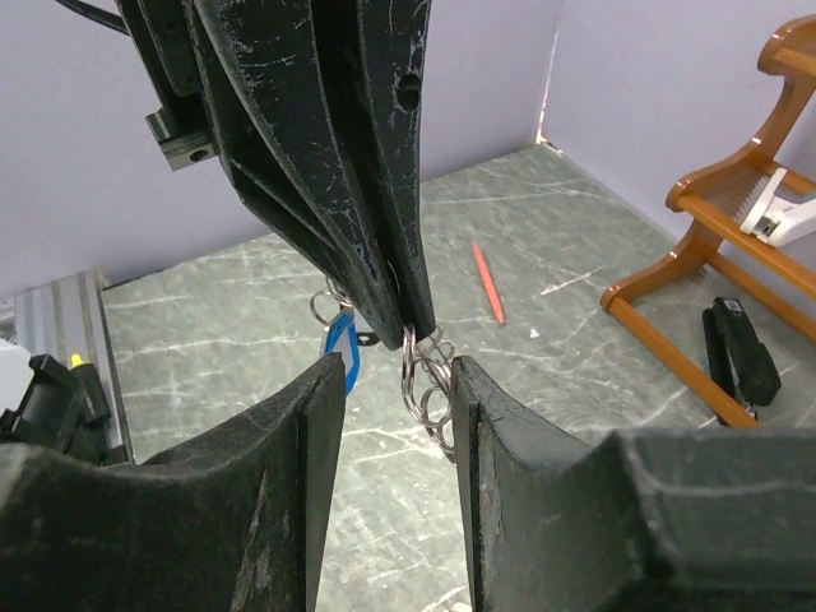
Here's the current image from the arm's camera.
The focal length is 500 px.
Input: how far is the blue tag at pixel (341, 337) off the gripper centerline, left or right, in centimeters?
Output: It comes to 2.6 centimeters to the left.
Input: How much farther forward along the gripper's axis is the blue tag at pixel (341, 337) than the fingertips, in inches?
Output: 1.2 inches in the pointing direction.
